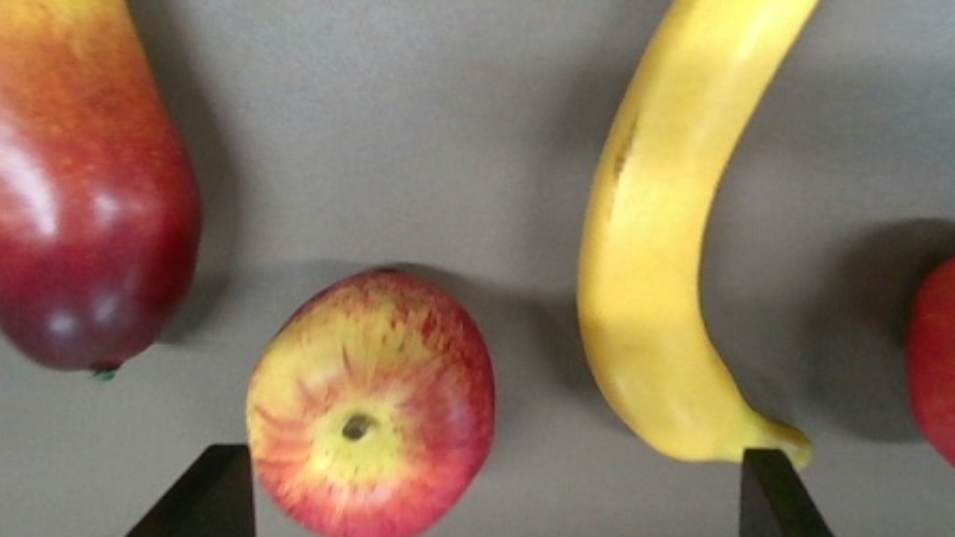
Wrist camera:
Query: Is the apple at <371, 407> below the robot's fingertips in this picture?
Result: nope
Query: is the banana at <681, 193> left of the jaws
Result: nope
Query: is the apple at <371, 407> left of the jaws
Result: yep
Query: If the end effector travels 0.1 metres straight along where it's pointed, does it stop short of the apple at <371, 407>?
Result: nope
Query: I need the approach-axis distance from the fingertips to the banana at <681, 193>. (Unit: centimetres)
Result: 8.0 centimetres
